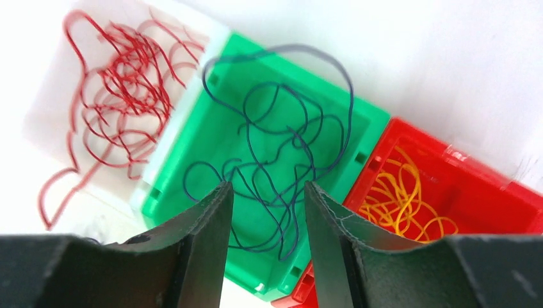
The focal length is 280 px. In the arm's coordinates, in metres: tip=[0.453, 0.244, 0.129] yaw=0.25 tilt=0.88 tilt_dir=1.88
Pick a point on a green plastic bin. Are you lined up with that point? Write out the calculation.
Green plastic bin: at (210, 141)
Where the gripper would land if lowered vertically: (276, 172)
Error right in the picture ≈ -0.052 m
Error up in the picture ≈ 0.027 m
Picture right, in the arm's axes = (cos(yaw), sin(yaw)) = (cos(0.25), sin(0.25)) = (0.969, 0.247)
Picture up, in the arm's axes = (-sin(yaw), cos(yaw)) = (-0.247, 0.969)
Move = error right * picture right + error up * picture up = -0.052 * (0.969, 0.247) + 0.027 * (-0.247, 0.969) = (-0.057, 0.013) m
New position = tip + move = (0.453, 0.244) + (-0.057, 0.013) = (0.396, 0.257) m
Distance to move = sqrt((-0.057)^2 + 0.013^2) = 0.058 m
Lined up (within 0.02 m)? 0.058 >= 0.02, so no
